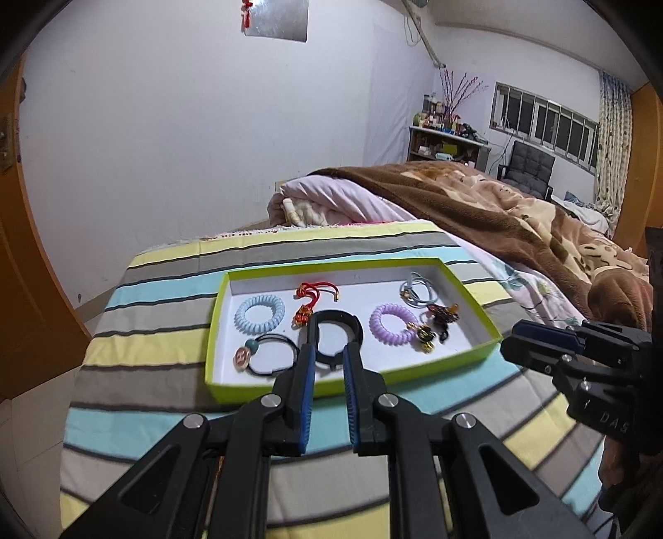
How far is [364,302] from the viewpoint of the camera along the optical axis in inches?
11.57

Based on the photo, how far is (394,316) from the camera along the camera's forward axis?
27.7cm

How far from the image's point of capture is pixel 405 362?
228 millimetres

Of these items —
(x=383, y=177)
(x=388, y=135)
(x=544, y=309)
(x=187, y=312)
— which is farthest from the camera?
(x=388, y=135)

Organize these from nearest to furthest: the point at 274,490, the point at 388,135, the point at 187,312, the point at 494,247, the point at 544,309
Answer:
the point at 274,490 → the point at 187,312 → the point at 544,309 → the point at 494,247 → the point at 388,135

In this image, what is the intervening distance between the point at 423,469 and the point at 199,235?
1358 mm

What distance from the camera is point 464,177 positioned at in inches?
41.80

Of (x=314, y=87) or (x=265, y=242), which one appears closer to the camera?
(x=265, y=242)

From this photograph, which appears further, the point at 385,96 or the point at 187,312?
the point at 385,96

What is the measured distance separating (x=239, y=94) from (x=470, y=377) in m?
1.356

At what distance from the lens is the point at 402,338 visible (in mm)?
245

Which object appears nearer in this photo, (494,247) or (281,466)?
(281,466)

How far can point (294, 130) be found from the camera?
4.097 feet

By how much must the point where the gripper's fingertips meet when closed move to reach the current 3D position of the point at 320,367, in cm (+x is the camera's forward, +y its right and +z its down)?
(9.0, -0.6, 3.9)

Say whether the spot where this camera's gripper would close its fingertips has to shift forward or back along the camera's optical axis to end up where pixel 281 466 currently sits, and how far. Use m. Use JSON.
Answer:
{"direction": "forward", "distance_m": 0.020}

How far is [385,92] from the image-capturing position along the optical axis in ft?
5.036

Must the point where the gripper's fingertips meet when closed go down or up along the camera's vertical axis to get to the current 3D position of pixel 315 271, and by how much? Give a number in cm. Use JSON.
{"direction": "up", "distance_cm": 5.1}

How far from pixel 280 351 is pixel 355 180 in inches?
22.87

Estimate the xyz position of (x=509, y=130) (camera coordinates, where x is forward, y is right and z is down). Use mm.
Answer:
(1631, 1743, -1476)

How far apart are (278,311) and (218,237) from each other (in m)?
0.218

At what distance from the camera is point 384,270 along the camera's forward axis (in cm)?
31.9

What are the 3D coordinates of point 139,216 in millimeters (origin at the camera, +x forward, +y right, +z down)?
(900, -857, -313)

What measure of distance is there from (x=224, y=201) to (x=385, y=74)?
1555mm

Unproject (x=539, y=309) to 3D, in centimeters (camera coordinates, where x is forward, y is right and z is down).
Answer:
(38.2, 43.1, 4.9)

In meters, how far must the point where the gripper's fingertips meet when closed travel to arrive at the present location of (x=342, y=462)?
0.101

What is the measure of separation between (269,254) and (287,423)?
31.8 centimetres

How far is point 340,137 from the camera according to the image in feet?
4.925
